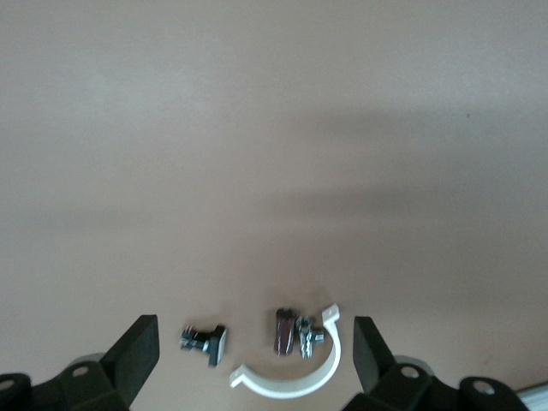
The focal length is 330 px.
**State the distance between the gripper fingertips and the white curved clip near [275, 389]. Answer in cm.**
The white curved clip near [275, 389] is 40.7 centimetres away.

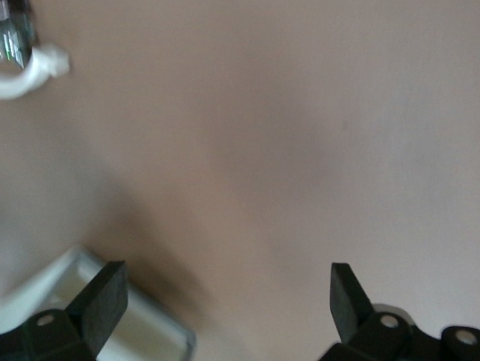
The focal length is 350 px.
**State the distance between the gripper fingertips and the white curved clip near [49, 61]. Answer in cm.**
The white curved clip near [49, 61] is 32.1 centimetres away.

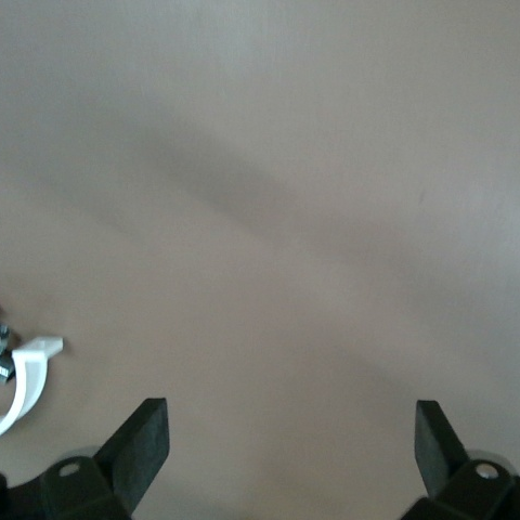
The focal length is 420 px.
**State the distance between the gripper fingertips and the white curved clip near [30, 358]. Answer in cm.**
The white curved clip near [30, 358] is 26.1 centimetres away.

